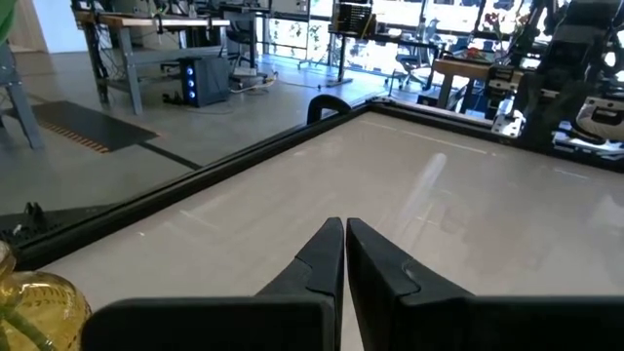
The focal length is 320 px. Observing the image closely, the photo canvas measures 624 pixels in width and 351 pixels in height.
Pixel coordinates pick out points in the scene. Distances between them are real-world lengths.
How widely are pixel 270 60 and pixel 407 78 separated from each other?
87.36 inches

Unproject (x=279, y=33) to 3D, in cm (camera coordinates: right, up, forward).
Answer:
(-56.3, 227.7, 494.6)

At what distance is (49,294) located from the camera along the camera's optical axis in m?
0.152

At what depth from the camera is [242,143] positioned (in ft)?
8.664

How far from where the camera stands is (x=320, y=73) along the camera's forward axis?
5.006m

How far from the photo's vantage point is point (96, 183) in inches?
76.52

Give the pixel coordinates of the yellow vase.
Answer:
[28, 313]

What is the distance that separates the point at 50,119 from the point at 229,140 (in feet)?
5.310

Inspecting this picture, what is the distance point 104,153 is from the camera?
2.297 meters

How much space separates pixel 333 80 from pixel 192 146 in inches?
109.68

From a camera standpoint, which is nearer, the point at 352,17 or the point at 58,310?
the point at 58,310

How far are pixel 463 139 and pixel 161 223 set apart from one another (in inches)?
22.80

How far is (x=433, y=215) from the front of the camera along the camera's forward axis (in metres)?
0.396

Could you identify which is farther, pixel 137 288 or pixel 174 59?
pixel 174 59

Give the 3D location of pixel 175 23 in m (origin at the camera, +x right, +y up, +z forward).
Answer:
(-1.293, 1.437, 2.909)

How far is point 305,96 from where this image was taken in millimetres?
4042

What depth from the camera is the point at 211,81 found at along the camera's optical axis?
3.389 m

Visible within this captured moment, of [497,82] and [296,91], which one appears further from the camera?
[296,91]
